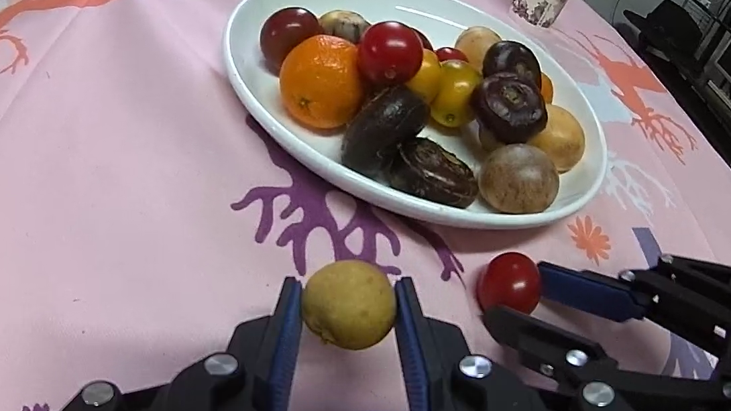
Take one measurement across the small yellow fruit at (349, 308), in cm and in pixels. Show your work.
Physical size ~ 2.6 cm
Endpoints: (349, 260), (349, 350)
Size in the image = 350 - 260 = 90 px
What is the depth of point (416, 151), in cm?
17.7
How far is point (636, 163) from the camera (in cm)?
28.0
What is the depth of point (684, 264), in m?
0.14
